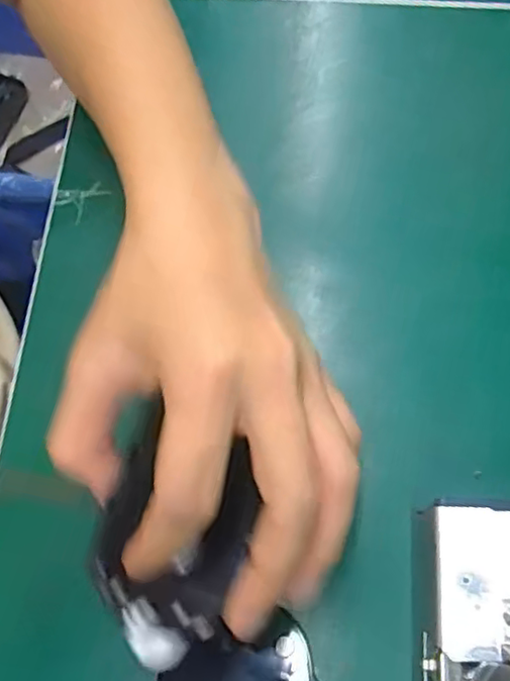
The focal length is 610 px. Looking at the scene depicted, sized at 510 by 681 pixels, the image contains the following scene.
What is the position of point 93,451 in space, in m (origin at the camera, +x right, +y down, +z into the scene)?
(-0.056, 0.039, 0.234)

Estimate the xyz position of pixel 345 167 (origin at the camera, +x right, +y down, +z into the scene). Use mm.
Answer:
(53, -100, 342)

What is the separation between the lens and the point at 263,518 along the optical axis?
205 millimetres

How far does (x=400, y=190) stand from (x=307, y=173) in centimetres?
5.4

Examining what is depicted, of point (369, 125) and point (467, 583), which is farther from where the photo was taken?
point (369, 125)

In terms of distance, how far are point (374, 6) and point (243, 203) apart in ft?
0.69

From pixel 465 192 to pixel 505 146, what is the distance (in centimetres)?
3.9

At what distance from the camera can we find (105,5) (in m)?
0.29

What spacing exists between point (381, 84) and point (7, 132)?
0.69 m

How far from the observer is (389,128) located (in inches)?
13.42

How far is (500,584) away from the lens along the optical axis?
0.659 ft

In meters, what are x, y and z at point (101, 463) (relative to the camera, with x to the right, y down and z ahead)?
(-0.053, 0.043, 0.235)

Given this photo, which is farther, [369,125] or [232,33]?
[232,33]

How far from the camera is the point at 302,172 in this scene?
34.7 cm

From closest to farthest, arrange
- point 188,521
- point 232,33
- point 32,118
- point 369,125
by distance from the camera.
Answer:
point 188,521 → point 369,125 → point 232,33 → point 32,118

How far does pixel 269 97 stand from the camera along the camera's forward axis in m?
0.37

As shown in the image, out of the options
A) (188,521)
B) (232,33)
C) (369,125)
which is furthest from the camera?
(232,33)

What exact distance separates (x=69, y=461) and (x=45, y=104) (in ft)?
2.69

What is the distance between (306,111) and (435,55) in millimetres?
86

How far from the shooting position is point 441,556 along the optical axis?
0.684 ft

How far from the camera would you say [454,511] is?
211mm

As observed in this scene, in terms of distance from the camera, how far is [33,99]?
0.92m

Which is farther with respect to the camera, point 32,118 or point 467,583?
point 32,118
